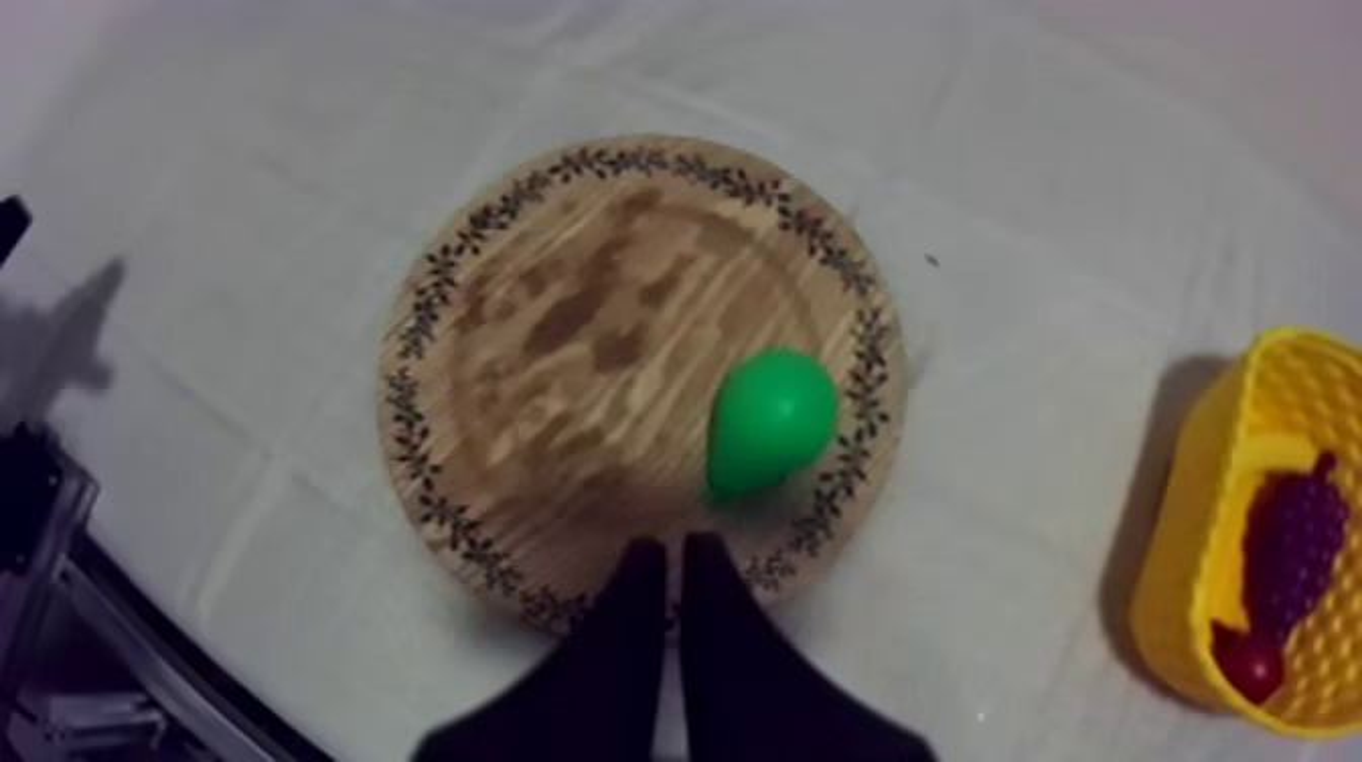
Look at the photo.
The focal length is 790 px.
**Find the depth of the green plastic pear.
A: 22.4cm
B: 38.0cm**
B

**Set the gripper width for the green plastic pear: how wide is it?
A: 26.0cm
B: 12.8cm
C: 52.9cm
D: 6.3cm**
D

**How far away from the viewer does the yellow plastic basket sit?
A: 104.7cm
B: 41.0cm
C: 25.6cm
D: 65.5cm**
B

